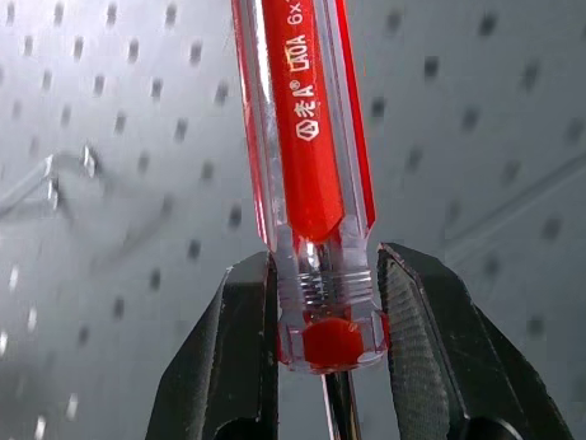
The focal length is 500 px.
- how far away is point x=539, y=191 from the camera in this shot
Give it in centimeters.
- 19 cm
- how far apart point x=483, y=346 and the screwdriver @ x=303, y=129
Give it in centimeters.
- 5 cm
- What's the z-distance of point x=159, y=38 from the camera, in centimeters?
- 24 cm
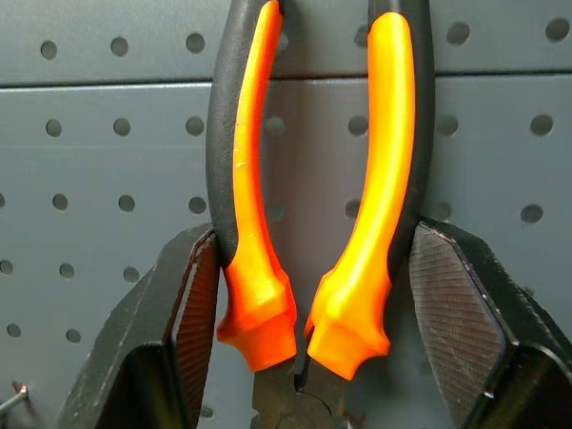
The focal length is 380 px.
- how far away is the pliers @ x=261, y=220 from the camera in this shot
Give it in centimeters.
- 9 cm
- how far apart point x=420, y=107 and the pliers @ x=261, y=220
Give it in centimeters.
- 4 cm
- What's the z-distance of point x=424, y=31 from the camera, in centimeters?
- 8 cm
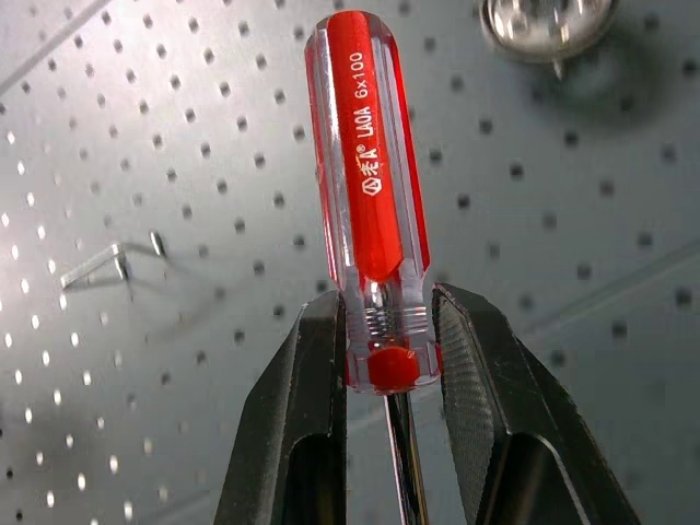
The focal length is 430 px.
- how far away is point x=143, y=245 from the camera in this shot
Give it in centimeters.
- 26 cm
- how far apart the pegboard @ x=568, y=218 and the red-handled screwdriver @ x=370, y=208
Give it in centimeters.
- 13 cm
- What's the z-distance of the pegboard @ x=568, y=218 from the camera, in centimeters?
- 19 cm
